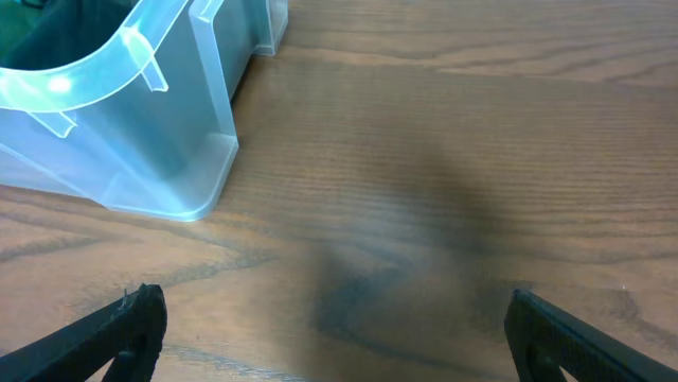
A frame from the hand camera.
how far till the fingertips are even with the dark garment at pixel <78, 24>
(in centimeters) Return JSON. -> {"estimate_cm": 15.2}
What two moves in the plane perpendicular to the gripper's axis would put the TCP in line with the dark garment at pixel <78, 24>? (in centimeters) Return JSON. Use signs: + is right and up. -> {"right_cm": -15.4, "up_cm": 7.6}
